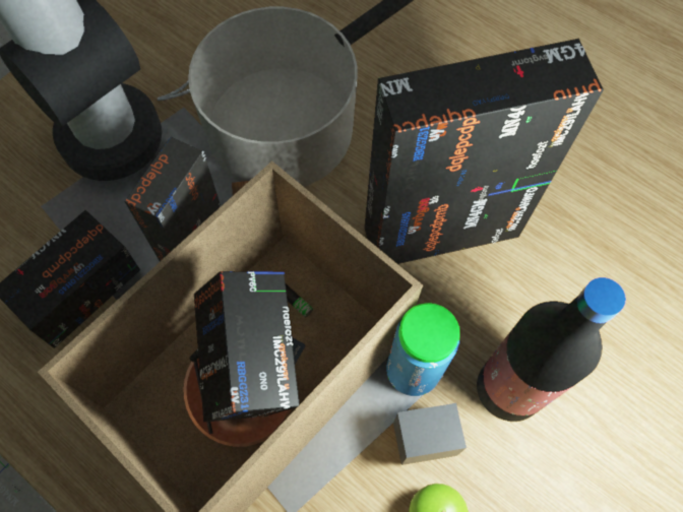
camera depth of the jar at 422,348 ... 65.3 centimetres
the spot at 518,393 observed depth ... 67.8 centimetres
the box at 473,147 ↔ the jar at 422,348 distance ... 19.0 centimetres
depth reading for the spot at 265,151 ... 80.1 centimetres
